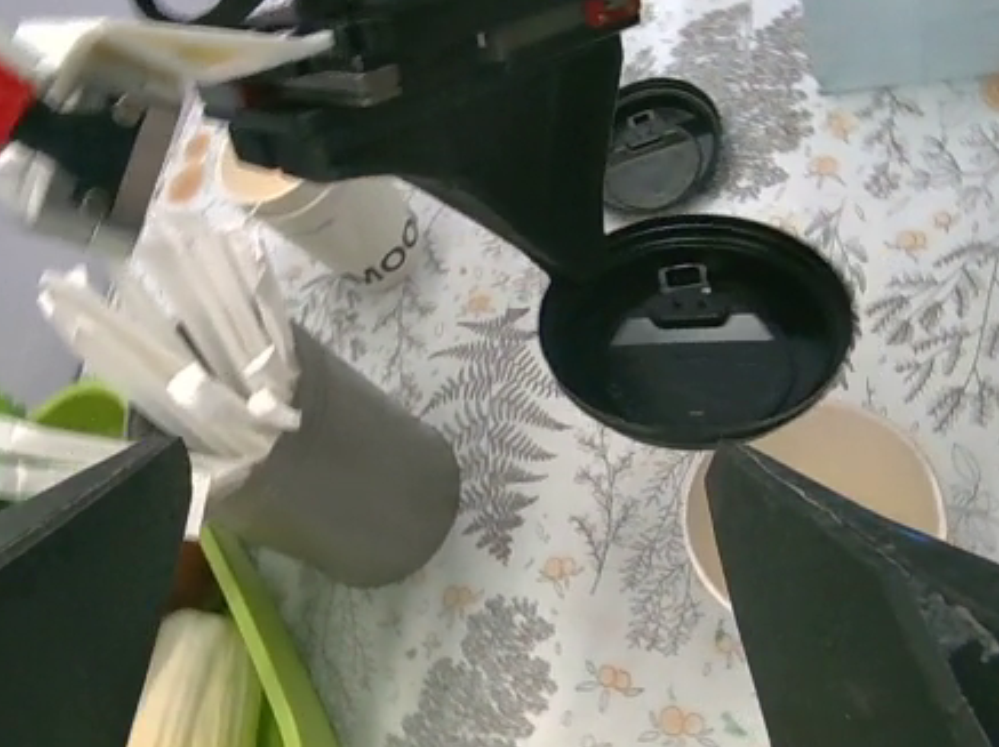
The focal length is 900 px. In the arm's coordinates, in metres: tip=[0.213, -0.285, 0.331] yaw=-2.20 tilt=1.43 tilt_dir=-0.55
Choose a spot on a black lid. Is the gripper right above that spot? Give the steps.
Black lid: pixel (712, 327)
Going straight down, the gripper lands at: (773, 719)
Error right in the picture ≈ 0.027 m (measured in the arm's xy plane; from this camera angle, the point appears left of the landing spot)
Error up in the picture ≈ 0.088 m
Picture right, in the arm's axes = (cos(yaw), sin(yaw)) = (cos(-2.20), sin(-2.20)) = (-0.589, -0.808)
Picture up, in the arm's axes = (-sin(yaw), cos(yaw)) = (0.808, -0.589)
Move = error right · picture right + error up · picture up = 0.027 · (-0.589, -0.808) + 0.088 · (0.808, -0.589) = (0.055, -0.074) m
Goal = tip + move = (0.213, -0.285) + (0.055, -0.074) = (0.268, -0.359) m
Length of the move = √(0.055² + (-0.074)²) = 0.092 m
Lined up (within 0.02 m)? 0.092 ≥ 0.02, so no
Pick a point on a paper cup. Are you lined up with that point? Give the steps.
Paper cup: pixel (355, 225)
Going straight down, the gripper lands at: (773, 719)
Error right in the picture ≈ -0.189 m
Error up in the picture ≈ 0.283 m
Picture right, in the arm's axes = (cos(yaw), sin(yaw)) = (cos(-2.20), sin(-2.20)) = (-0.589, -0.808)
Picture up, in the arm's axes = (-sin(yaw), cos(yaw)) = (0.808, -0.589)
Move = error right · picture right + error up · picture up = -0.189 · (-0.589, -0.808) + 0.283 · (0.808, -0.589) = (0.340, -0.014) m
Goal = tip + move = (0.213, -0.285) + (0.340, -0.014) = (0.553, -0.299) m
Length of the move = √(0.340² + (-0.014)²) = 0.340 m
Lined up (within 0.02 m)? 0.340 ≥ 0.02, so no
